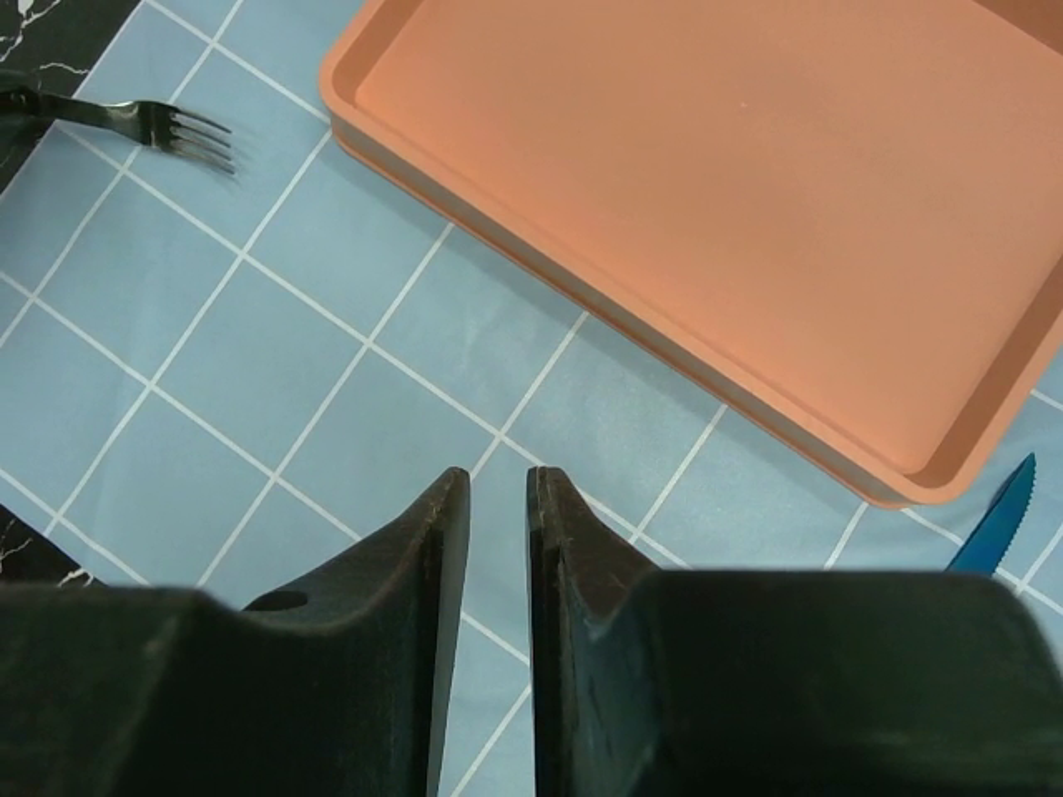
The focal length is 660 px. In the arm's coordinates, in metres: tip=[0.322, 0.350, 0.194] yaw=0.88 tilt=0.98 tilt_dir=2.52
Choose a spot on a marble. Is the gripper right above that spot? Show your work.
Marble: at (53, 40)
Spot straight below the gripper: (541, 474)
Error right in the picture ~ -0.261 m
Error up in the picture ~ 0.231 m
Picture right, in the arm's axes = (cos(yaw), sin(yaw)) = (cos(0.88), sin(0.88)) = (0.637, 0.771)
Picture up, in the arm's axes = (-sin(yaw), cos(yaw)) = (-0.771, 0.637)
Move = error right * picture right + error up * picture up = -0.261 * (0.637, 0.771) + 0.231 * (-0.771, 0.637) = (-0.344, -0.054) m
New position = tip + move = (0.322, 0.350) + (-0.344, -0.054) = (-0.022, 0.296) m
Length of the move = sqrt((-0.344)**2 + (-0.054)**2) = 0.348 m
Lined up (within 0.02 m)? 0.348 >= 0.02, so no
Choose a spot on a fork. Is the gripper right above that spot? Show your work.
Fork: at (160, 125)
Spot straight below the gripper: (541, 474)
Error right in the picture ~ -0.200 m
Error up in the picture ~ 0.182 m
Picture right, in the arm's axes = (cos(yaw), sin(yaw)) = (cos(0.88), sin(0.88)) = (0.637, 0.771)
Picture up, in the arm's axes = (-sin(yaw), cos(yaw)) = (-0.771, 0.637)
Move = error right * picture right + error up * picture up = -0.200 * (0.637, 0.771) + 0.182 * (-0.771, 0.637) = (-0.268, -0.038) m
New position = tip + move = (0.322, 0.350) + (-0.268, -0.038) = (0.054, 0.312) m
Length of the move = sqrt((-0.268)**2 + (-0.038)**2) = 0.271 m
Lined up (within 0.02 m)? 0.271 >= 0.02, so no
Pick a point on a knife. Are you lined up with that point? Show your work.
Knife: at (990, 538)
Spot straight below the gripper: (541, 474)
Error right in the picture ~ 0.212 m
Error up in the picture ~ -0.030 m
Picture right, in the arm's axes = (cos(yaw), sin(yaw)) = (cos(0.88), sin(0.88)) = (0.637, 0.771)
Picture up, in the arm's axes = (-sin(yaw), cos(yaw)) = (-0.771, 0.637)
Move = error right * picture right + error up * picture up = 0.212 * (0.637, 0.771) + (-0.030) * (-0.771, 0.637) = (0.158, 0.144) m
New position = tip + move = (0.322, 0.350) + (0.158, 0.144) = (0.480, 0.494) m
Length of the move = sqrt(0.158**2 + 0.144**2) = 0.214 m
Lined up (within 0.02 m)? 0.214 >= 0.02, so no
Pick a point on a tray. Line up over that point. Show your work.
Tray: at (803, 198)
Spot straight below the gripper: (541, 474)
Error right in the picture ~ 0.126 m
Error up in the picture ~ 0.132 m
Picture right, in the arm's axes = (cos(yaw), sin(yaw)) = (cos(0.88), sin(0.88)) = (0.637, 0.771)
Picture up, in the arm's axes = (-sin(yaw), cos(yaw)) = (-0.771, 0.637)
Move = error right * picture right + error up * picture up = 0.126 * (0.637, 0.771) + 0.132 * (-0.771, 0.637) = (-0.022, 0.181) m
New position = tip + move = (0.322, 0.350) + (-0.022, 0.181) = (0.300, 0.531) m
Length of the move = sqrt((-0.022)**2 + 0.181**2) = 0.182 m
Lined up before moving (within 0.02 m)? 0.182 >= 0.02, so no
